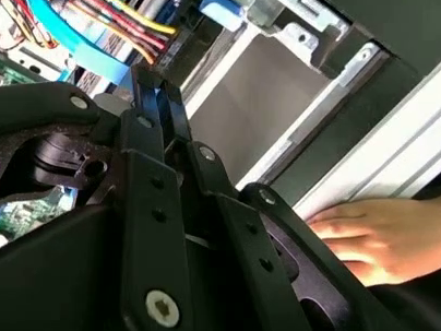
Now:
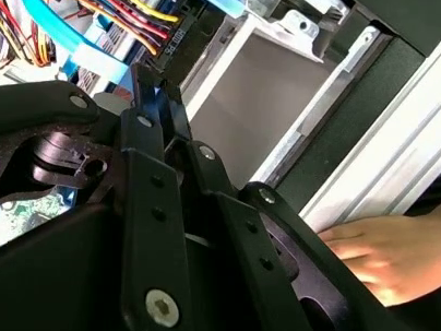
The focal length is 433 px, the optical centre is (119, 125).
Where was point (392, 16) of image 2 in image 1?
[390, 39]
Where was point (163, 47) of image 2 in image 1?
[160, 56]
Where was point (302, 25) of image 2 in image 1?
[301, 38]
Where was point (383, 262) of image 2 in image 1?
[382, 244]
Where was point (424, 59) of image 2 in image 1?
[420, 78]
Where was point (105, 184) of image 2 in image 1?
on the gripper
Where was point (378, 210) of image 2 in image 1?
[384, 193]
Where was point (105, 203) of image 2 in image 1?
on the gripper
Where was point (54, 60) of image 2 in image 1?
hidden
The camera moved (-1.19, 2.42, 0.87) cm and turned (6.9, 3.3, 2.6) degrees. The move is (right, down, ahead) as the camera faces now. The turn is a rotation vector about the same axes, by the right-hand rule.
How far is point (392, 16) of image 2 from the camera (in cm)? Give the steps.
Same point in image 1: (390, 39)
Lens distortion: small
Corrected for the turn = (390, 39) rotated by (-6.9, -3.3, -2.6) degrees = (349, 83)
Disparity in y = 83 - 16 = 67 px
Pixels from centre = 83 - 125 = -42 px
Depth = (focal length × move down - pixels from centre × move ahead) / disparity = (433 × 2.42 - (-42) × 0.87) / 67 = (1047.86 - (-36.54)) / 67 = 1084.4 / 67 = 16.2 cm
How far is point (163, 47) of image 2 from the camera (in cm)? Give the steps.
Same point in image 1: (160, 56)
Lens distortion: small
Corrected for the turn = (160, 56) rotated by (-6.9, -3.3, -2.6) degrees = (133, 108)
Disparity in y = 108 - 47 = 61 px
Pixels from centre = 108 - 125 = -17 px
Depth = (focal length × move down - pixels from centre × move ahead) / disparity = (433 × 2.42 - (-17) × 0.87) / 61 = (1047.86 - (-14.79)) / 61 = 1062.65 / 61 = 17.4 cm
